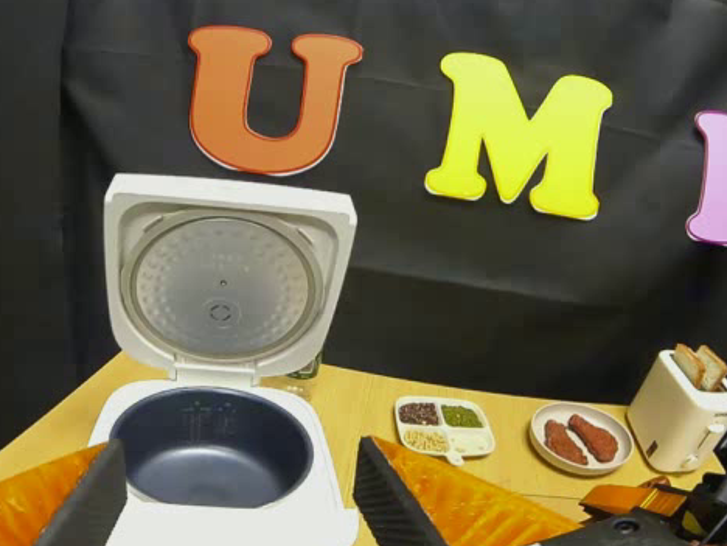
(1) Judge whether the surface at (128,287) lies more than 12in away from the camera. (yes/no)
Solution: Yes.
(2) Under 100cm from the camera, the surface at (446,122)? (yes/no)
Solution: Yes.
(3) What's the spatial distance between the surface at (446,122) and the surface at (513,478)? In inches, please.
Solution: 25.0in.
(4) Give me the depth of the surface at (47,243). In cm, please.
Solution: 77.0cm.
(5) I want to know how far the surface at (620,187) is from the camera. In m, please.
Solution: 0.826m.
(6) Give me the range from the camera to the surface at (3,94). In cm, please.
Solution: 59.3cm.
